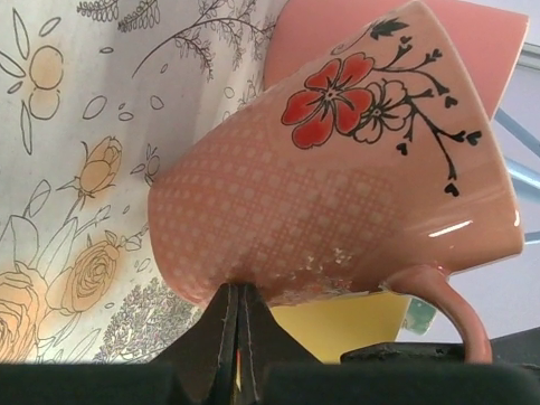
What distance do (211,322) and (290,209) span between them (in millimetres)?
40

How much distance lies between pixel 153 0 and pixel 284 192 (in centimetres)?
6.7

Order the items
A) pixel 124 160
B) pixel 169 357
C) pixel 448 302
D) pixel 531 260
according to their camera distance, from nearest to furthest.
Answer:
pixel 169 357 → pixel 448 302 → pixel 124 160 → pixel 531 260

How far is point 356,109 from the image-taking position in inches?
4.97

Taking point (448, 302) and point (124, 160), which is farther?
point (124, 160)

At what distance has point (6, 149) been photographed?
0.351 ft

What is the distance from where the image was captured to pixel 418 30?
124mm

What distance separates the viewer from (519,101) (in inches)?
31.67

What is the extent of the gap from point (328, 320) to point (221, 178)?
0.350ft

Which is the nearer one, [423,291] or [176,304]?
[423,291]

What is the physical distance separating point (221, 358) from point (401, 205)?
0.205 feet

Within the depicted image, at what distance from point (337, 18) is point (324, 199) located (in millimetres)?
127

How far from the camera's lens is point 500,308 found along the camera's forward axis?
81.8 centimetres

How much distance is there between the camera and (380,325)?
8.43 inches

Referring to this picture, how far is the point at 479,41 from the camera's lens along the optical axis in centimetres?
20.0

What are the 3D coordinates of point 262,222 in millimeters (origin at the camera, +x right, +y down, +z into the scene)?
(-2, 6, 133)

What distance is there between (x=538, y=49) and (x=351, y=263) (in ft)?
2.635

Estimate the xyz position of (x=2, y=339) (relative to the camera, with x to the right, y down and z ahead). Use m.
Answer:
(-0.074, 0.038, 0.127)

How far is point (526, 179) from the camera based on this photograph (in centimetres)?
46.6

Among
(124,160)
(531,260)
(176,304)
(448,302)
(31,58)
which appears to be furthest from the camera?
(531,260)

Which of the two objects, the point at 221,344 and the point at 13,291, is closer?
the point at 221,344

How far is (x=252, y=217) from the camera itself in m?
0.134

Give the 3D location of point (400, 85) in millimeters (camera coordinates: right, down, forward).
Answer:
(32, -29, 123)
